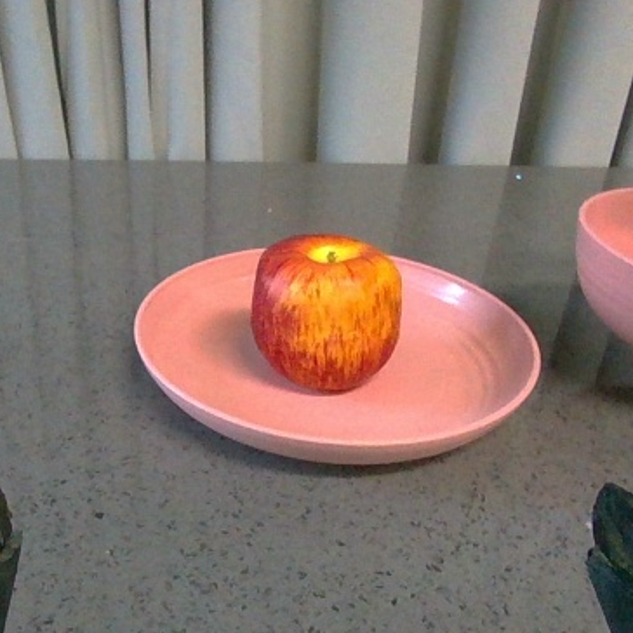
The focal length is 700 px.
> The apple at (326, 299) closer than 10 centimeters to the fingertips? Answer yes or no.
no
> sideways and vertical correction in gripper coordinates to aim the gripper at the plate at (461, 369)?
10.9 centimeters right, 11.4 centimeters down
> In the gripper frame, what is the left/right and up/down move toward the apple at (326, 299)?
3.3 centimeters right, 6.0 centimeters down
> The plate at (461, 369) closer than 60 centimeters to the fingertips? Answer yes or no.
yes
